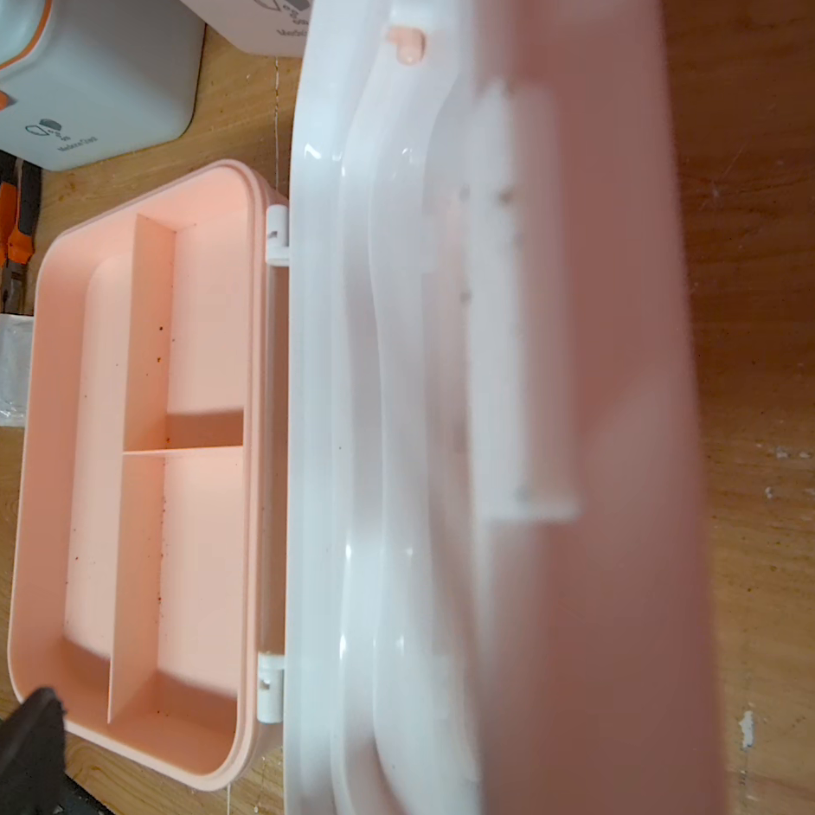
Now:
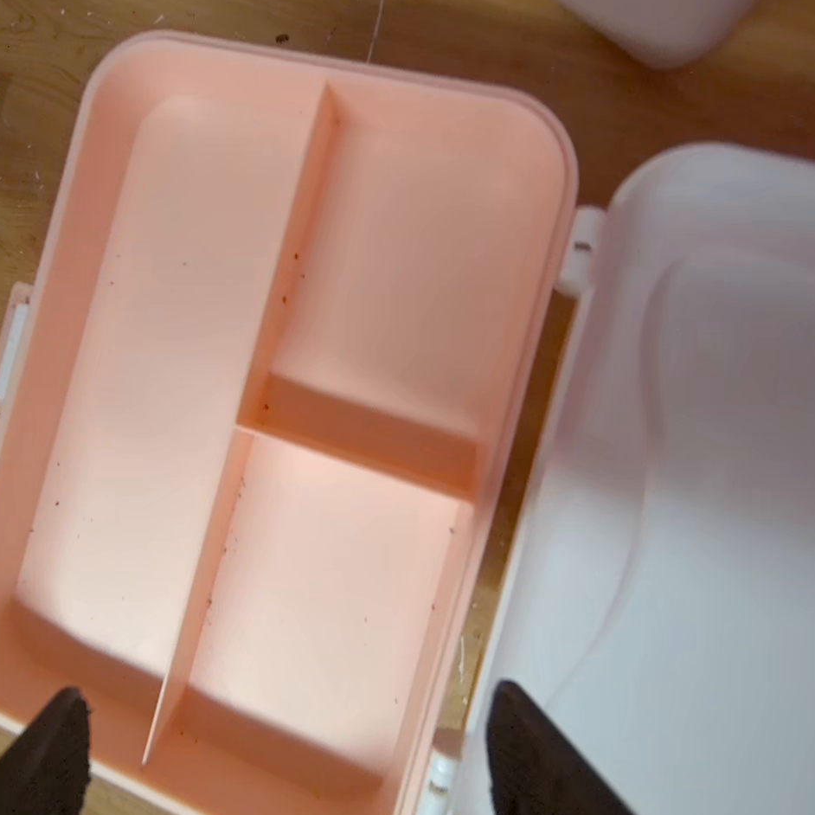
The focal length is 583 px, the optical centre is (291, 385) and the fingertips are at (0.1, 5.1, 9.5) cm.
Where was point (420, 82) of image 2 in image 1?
[178, 183]
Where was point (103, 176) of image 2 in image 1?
[63, 330]
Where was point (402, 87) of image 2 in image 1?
[167, 191]
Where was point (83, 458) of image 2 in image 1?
[82, 521]
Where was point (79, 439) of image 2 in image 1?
[81, 509]
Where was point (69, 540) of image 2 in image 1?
[84, 581]
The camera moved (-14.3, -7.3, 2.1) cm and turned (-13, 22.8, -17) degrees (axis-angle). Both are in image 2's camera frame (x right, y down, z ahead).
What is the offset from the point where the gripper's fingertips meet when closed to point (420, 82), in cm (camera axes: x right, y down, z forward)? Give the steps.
Same point in image 1: (178, 183)
Lens distortion: small
Without the rotation = (178, 183) rotated by (13, -22.8, 17) degrees = (-17, -106)
Parallax in x = -17 - 420 = -437 px
Pixels from centre = -17 - 291 = -308 px
Depth = (focal length × move right - pixels from centre × move ahead) / parallax = (583 × (-14.3) - (-308) × 2.1) / (-437) = (-8336.9 - (-646.8)) / (-437) = -7690.1 / (-437) = 17.6 cm
Right of the camera ≈ 3.9 cm
Down from the camera ≈ -8.5 cm
From the fingertips = (right, down, depth) - fingertips = (3.9, -8.5, 17.6) - (0.1, 5.1, 9.5) = (3.8, -13.6, 8.1) cm
If I closed now, would that point be between the fingertips? no
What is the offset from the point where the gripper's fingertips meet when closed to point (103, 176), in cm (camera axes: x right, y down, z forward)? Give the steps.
Same point in image 1: (63, 330)
Lens distortion: small
Without the rotation = (63, 330) rotated by (13, -22.8, 17) degrees = (-241, 18)
Parallax in x = -241 - 103 = -344 px
Pixels from centre = -241 - 291 = -532 px
Depth = (focal length × move right - pixels from centre × move ahead) / parallax = (583 × (-14.3) - (-532) × 2.1) / (-344) = (-8336.9 - (-1117.2)) / (-344) = -7219.7 / (-344) = 21.0 cm
Right of the camera ≈ -6.8 cm
Down from the camera ≈ -7.0 cm
From the fingertips = (right, down, depth) - fingertips = (-6.8, -7.0, 21.0) - (0.1, 5.1, 9.5) = (-6.9, -12.1, 11.5) cm
If I closed now, would that point be between the fingertips? no
